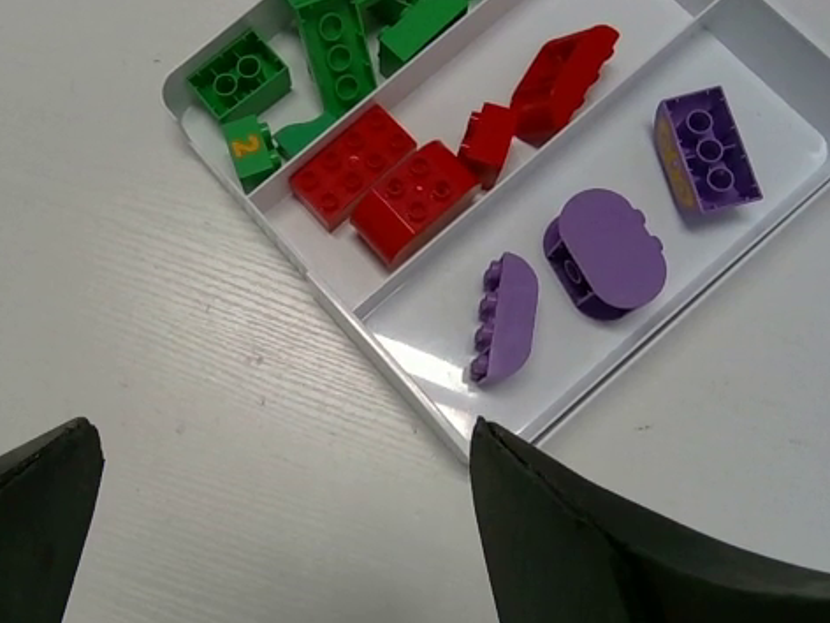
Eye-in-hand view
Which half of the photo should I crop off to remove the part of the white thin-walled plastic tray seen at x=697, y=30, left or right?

Right

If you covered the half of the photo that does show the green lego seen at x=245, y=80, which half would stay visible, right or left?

Right

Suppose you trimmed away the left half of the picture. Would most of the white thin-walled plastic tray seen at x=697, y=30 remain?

Yes

